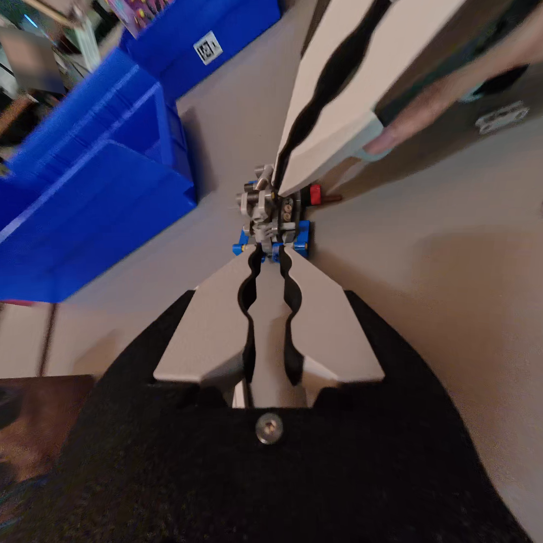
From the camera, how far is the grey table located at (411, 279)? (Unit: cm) Estimated at 14 cm.
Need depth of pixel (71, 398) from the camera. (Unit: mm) About 212 mm from the camera.
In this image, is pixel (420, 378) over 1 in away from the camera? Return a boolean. True
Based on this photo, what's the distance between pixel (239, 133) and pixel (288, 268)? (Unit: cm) Straight line: 24 cm.
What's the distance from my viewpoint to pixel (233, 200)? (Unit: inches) Roughly 9 in from the viewpoint.
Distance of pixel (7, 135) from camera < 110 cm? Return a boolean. False
